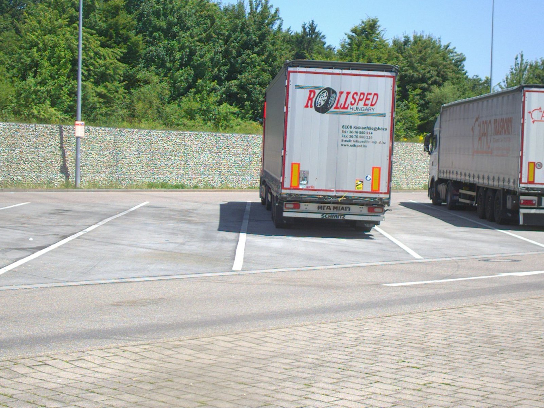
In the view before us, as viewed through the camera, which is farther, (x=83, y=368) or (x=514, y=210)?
(x=514, y=210)

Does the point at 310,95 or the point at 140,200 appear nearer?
the point at 310,95

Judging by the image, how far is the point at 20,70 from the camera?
170 ft

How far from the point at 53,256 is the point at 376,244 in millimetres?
8000

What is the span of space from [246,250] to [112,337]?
1192 centimetres

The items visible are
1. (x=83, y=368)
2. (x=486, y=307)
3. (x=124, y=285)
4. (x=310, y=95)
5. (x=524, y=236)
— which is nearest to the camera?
(x=83, y=368)

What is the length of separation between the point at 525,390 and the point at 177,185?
4298 cm

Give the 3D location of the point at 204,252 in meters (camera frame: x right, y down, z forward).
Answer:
(-1.26, 0.90, 21.90)

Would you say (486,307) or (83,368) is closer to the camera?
(83,368)

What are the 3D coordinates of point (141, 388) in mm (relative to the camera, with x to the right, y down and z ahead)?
(-841, 1185, 7526)

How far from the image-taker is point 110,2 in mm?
56782

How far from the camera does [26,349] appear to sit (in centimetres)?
992

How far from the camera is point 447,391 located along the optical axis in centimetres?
773

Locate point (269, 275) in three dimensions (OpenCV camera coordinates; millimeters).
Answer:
(-39, 1114, 18204)

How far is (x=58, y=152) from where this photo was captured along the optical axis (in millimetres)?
47810

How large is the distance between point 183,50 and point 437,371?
163 feet

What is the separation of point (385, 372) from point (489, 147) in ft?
99.2

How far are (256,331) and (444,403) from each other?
3242mm

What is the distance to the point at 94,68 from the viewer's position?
52.4m

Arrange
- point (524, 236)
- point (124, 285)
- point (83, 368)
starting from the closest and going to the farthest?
1. point (83, 368)
2. point (124, 285)
3. point (524, 236)

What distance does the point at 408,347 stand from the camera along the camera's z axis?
379 inches

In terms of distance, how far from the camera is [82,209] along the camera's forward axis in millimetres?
33002

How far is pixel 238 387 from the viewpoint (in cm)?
776
